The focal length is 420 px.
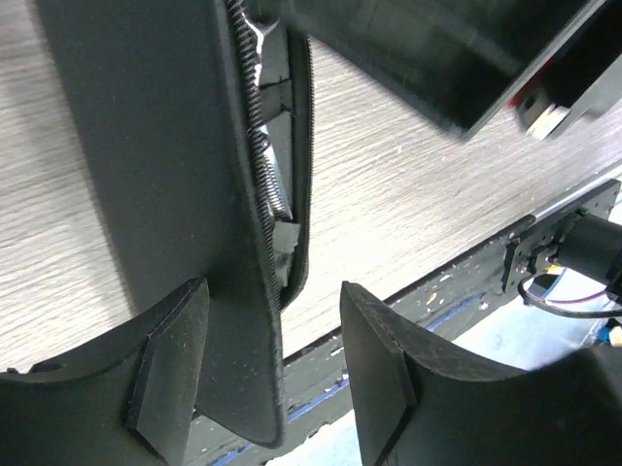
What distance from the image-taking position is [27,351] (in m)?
0.190

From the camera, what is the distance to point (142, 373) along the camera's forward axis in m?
0.073

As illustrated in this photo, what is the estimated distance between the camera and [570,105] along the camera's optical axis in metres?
0.123

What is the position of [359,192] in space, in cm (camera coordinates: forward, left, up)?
(27.7, -3.1, 2.6)

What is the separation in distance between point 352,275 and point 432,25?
8.27 inches

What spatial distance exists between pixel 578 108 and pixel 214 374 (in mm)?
163

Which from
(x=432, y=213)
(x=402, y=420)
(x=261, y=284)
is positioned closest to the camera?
(x=402, y=420)

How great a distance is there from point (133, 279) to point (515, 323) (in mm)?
497

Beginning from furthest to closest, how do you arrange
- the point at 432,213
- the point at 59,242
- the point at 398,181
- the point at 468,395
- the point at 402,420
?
the point at 432,213
the point at 398,181
the point at 59,242
the point at 402,420
the point at 468,395

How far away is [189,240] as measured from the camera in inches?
5.77

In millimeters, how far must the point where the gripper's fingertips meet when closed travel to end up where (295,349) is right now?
175

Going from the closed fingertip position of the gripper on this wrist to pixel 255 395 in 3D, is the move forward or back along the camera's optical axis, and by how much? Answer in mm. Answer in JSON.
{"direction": "forward", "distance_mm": 26}

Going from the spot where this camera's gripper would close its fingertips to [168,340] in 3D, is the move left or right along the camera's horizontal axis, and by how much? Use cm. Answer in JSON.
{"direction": "left", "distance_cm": 1.7}

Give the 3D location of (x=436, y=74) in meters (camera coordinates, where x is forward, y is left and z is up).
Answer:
(0.127, -0.037, 0.047)

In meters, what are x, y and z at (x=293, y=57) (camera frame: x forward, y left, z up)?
(0.141, 0.006, 0.059)

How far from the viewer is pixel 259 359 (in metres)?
0.161

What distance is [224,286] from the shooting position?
0.148m

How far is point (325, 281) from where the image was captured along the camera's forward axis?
295mm

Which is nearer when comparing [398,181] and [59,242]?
[59,242]

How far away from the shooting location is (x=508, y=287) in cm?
46.6

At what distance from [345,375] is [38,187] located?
0.927 feet

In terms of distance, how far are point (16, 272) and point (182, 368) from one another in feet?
0.389

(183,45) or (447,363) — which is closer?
(447,363)

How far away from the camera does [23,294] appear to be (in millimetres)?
178

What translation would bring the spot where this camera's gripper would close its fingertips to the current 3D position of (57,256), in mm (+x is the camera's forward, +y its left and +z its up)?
(31, 99, 8)

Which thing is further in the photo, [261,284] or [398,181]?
[398,181]

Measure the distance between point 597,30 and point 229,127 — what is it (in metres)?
0.103
